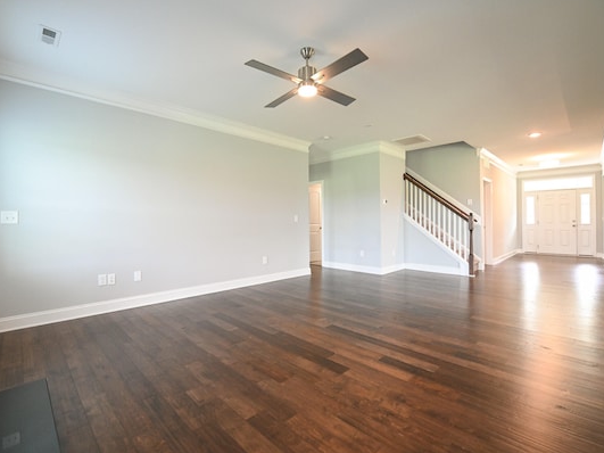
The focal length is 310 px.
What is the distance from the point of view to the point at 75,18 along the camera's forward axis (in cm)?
227

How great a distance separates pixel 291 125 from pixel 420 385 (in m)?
4.09

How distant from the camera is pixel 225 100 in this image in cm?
389

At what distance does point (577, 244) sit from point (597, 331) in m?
7.63

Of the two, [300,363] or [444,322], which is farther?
[444,322]

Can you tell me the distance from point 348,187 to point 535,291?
3.69 m

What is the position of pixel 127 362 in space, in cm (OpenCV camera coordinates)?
(-139, 108, 238)

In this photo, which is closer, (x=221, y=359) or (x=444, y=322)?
(x=221, y=359)

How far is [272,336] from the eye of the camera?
9.60ft

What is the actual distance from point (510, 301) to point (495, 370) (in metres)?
2.33

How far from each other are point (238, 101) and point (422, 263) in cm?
505

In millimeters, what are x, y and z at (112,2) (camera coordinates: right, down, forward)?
(-1373, -1612, 2121)

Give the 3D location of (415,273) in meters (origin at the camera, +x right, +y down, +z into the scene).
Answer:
(2.28, 0.95, 6.29)

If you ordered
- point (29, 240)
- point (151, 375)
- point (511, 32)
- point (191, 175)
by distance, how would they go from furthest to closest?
point (191, 175), point (29, 240), point (511, 32), point (151, 375)

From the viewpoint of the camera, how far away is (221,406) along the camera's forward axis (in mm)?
1835

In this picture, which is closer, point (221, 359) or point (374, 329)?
point (221, 359)

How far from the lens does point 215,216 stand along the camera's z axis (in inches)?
184

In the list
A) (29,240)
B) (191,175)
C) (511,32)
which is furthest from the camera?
(191,175)

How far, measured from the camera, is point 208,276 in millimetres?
4591

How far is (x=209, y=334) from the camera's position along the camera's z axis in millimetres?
2973

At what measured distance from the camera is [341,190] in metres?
6.91

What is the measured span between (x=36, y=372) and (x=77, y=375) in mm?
340

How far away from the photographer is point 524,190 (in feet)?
31.8
